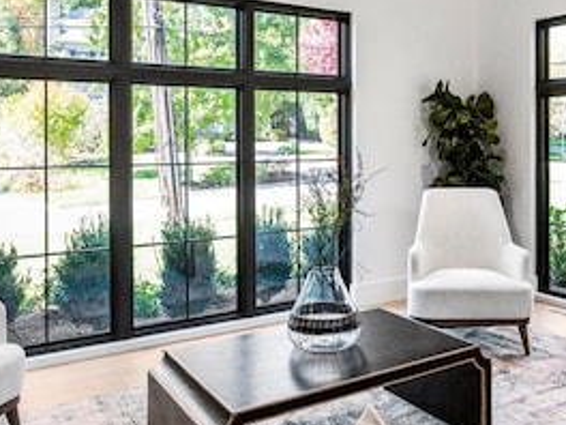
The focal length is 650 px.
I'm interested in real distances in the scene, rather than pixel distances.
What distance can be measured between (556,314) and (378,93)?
2117 millimetres

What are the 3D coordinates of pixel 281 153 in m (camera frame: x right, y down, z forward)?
(0.01, -0.44, 4.78)

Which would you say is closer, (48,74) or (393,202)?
(48,74)

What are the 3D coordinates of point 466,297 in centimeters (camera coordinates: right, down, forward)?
(108, 49, 377)

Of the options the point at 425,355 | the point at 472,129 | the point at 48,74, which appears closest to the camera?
the point at 425,355

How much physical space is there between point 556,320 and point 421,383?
1.85m

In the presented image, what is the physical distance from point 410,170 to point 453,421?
260 centimetres

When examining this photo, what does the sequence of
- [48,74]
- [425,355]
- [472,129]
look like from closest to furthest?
[425,355] → [48,74] → [472,129]

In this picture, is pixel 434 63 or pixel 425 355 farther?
pixel 434 63

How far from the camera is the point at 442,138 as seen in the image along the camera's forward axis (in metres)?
5.12

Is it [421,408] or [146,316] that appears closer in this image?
[421,408]

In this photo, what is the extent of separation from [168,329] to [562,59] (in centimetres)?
346

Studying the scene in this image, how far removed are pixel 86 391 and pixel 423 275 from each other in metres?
2.00

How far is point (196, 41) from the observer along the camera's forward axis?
4.40 meters

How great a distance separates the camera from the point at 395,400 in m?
3.26

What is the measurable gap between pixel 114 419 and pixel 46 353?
1049 millimetres

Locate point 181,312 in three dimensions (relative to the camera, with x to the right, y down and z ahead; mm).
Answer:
(-641, 641, 4583)

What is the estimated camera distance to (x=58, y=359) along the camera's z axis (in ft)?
13.6

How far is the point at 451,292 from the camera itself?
149 inches

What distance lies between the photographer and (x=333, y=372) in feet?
8.54

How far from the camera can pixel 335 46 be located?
490 centimetres

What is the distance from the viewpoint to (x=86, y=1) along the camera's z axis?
13.4ft

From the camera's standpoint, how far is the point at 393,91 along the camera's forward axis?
199 inches
